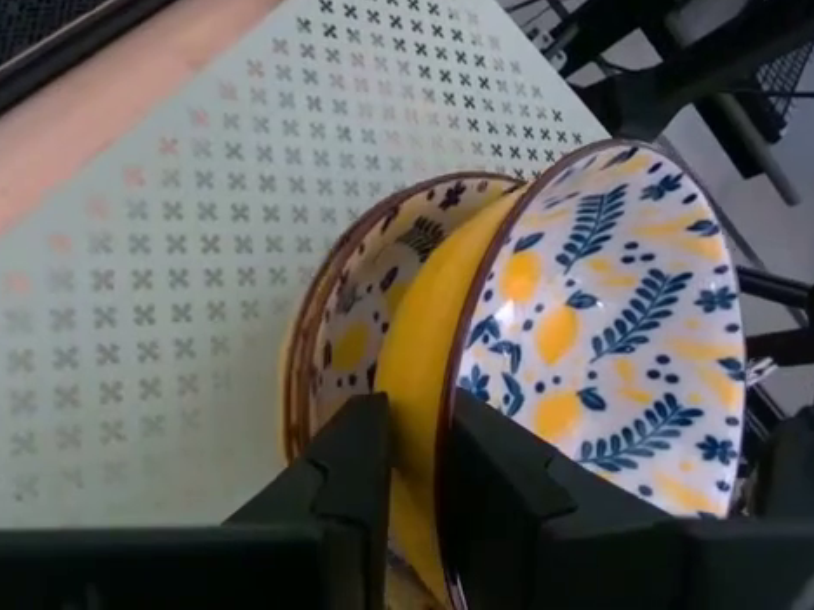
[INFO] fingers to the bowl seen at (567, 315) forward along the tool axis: 5.4 cm
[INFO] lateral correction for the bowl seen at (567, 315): right
